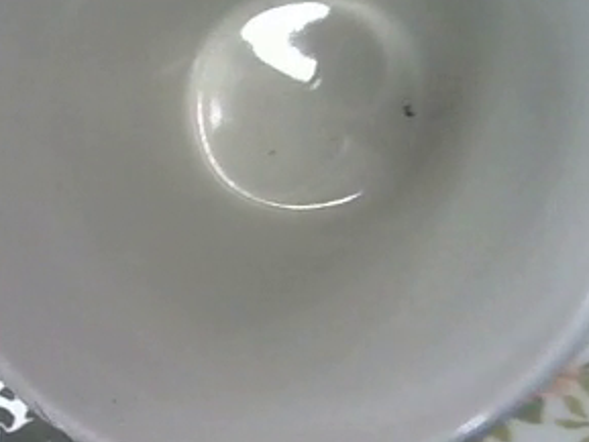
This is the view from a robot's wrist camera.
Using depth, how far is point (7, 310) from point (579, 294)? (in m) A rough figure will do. Roughly 0.06 m.
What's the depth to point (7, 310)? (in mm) Roughly 100 mm.
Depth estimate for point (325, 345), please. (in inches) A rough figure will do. Roughly 5 in.
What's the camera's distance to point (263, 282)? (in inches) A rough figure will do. Roughly 5 in.
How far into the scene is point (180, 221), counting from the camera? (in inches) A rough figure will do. Roughly 5 in.
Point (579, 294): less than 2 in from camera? No.
